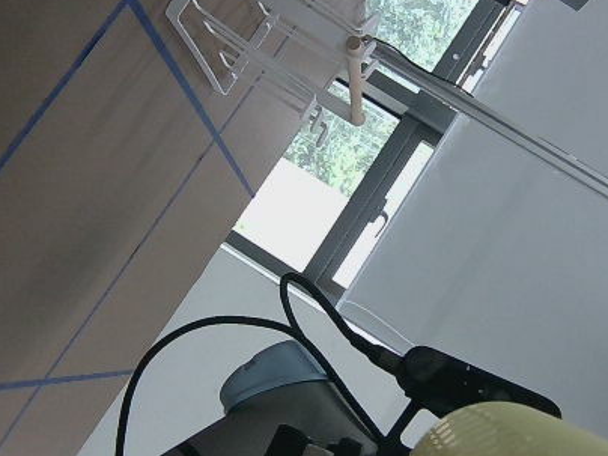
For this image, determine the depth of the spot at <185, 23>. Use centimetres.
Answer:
70.5 cm.
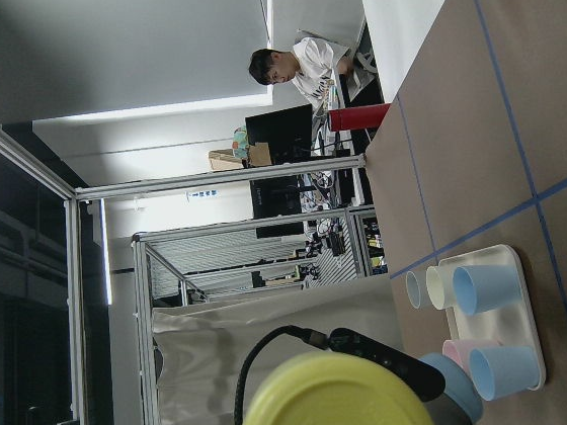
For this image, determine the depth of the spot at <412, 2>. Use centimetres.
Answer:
121.5 cm.
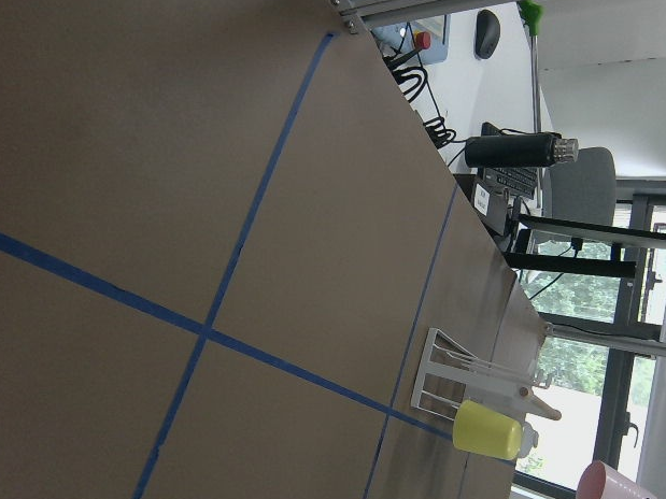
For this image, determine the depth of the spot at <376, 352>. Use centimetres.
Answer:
70.0 cm.
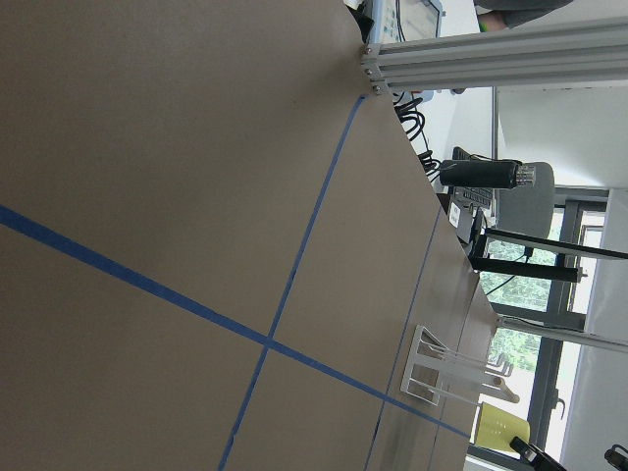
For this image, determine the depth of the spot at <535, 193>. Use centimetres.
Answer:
216.4 cm.
